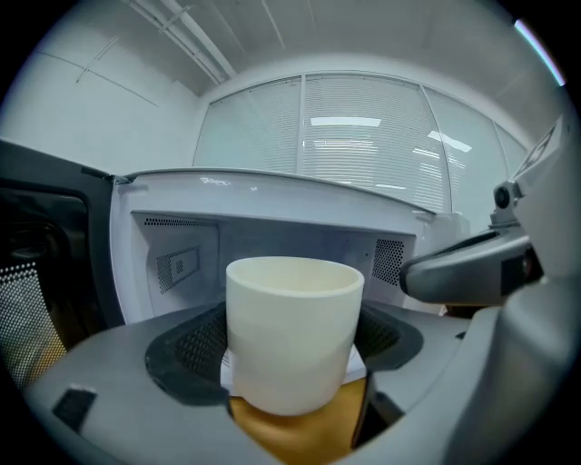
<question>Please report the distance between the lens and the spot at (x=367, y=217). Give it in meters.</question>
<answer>0.109 m</answer>
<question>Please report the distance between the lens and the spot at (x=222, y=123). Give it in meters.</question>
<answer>1.122 m</answer>
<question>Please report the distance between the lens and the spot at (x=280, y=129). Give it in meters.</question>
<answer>0.951 m</answer>
